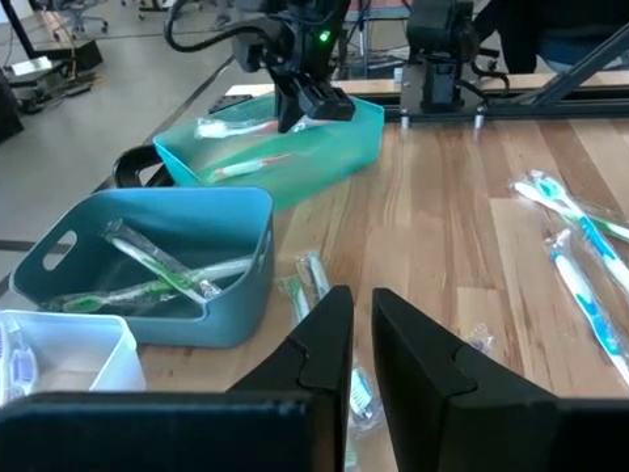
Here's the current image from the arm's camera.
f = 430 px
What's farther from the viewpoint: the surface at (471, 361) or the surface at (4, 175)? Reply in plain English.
That's the surface at (4, 175).
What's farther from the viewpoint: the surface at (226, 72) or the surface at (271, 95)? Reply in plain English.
That's the surface at (226, 72).
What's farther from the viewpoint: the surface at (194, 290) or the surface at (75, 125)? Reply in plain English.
That's the surface at (75, 125).
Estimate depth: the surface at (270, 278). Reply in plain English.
400 mm or so.
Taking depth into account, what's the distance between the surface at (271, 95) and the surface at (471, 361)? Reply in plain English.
~639 mm
